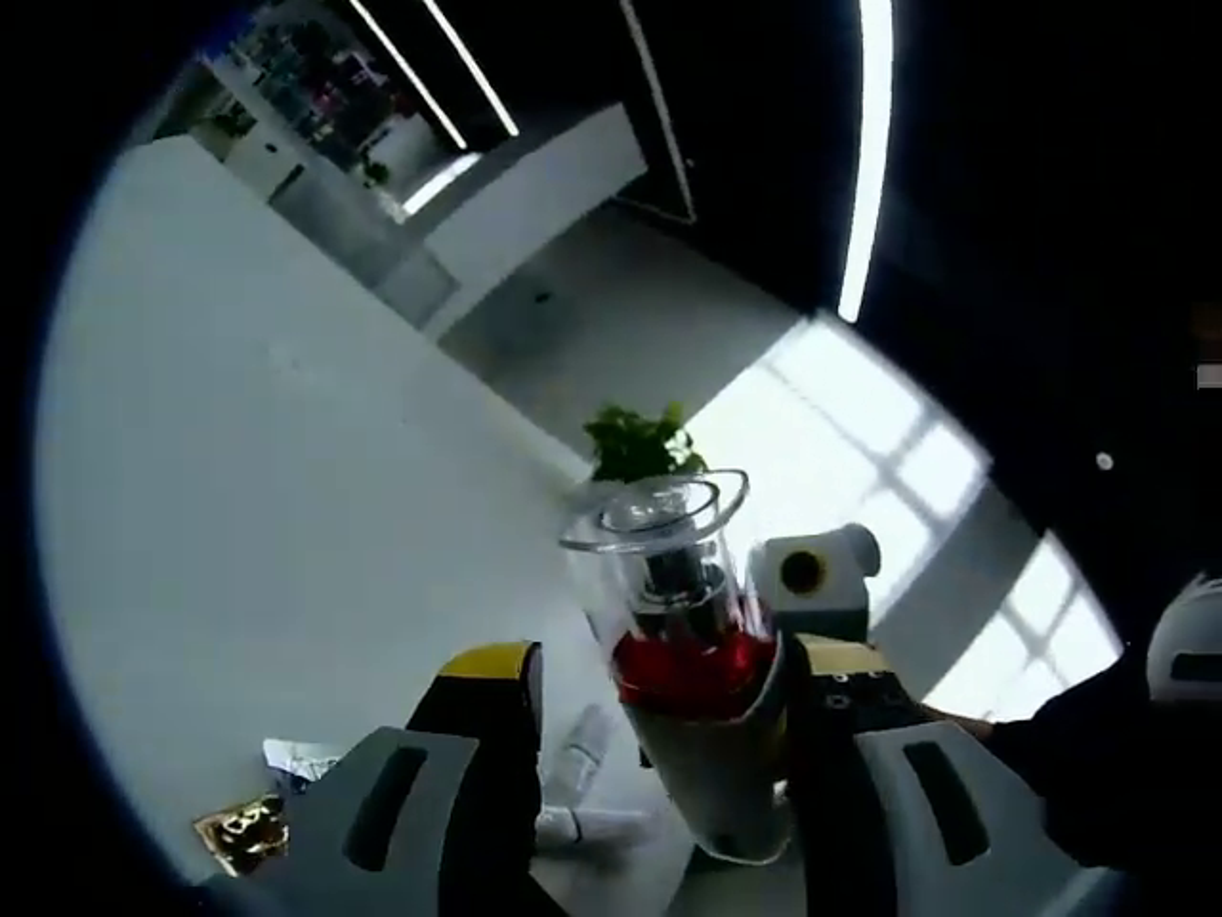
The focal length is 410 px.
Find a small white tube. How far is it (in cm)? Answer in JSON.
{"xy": [573, 755], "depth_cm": 23.3}
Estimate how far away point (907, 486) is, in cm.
217.5
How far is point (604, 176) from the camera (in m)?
2.259
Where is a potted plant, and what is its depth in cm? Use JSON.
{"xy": [640, 440], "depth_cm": 102.6}
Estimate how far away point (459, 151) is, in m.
3.232
